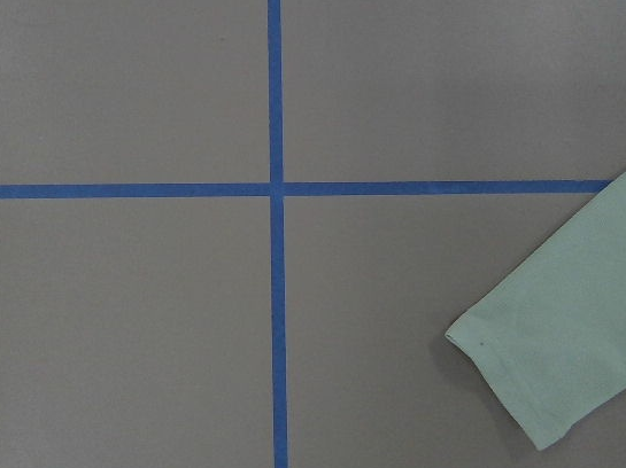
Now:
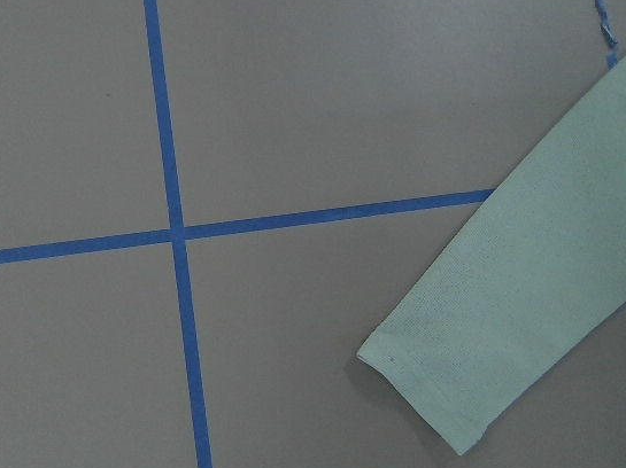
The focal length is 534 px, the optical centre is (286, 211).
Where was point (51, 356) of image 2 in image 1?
[143, 294]
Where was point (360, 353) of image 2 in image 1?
[448, 333]
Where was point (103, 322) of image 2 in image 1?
[196, 268]
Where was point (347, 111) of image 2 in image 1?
[464, 81]
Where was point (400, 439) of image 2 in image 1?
[478, 425]
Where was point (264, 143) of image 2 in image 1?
[374, 106]
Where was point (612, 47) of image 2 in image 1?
out of view
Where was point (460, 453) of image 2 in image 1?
[539, 448]
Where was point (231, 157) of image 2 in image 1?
[338, 117]
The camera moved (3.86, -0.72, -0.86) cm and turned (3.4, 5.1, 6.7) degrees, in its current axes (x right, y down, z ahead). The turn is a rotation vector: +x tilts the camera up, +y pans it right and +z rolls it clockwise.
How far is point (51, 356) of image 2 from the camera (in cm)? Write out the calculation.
In image 1: (143, 294)
Lens distortion: small
With the camera's turn undone = (143, 294) rotated by (-3.4, -5.1, -6.7) degrees = (102, 349)
Shift in x = 102 - 51 = 51 px
Pixels from centre = 102 - 286 = -184 px
Depth = (focal length * move right - pixels from centre * move ahead) / shift = (534 * 3.86 - (-184) * (-0.86)) / 51 = (2061.24 - 158.24) / 51 = 1903 / 51 = 37.3 cm
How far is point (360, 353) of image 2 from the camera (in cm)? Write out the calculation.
In image 1: (448, 333)
Lens distortion: small
With the camera's turn undone = (448, 333) rotated by (-3.4, -5.1, -6.7) degrees = (414, 347)
Shift in x = 414 - 360 = 54 px
Pixels from centre = 414 - 286 = 128 px
Depth = (focal length * move right - pixels from centre * move ahead) / shift = (534 * 3.86 - 128 * (-0.86)) / 54 = (2061.24 - (-110.08)) / 54 = 2171.32 / 54 = 40.2 cm
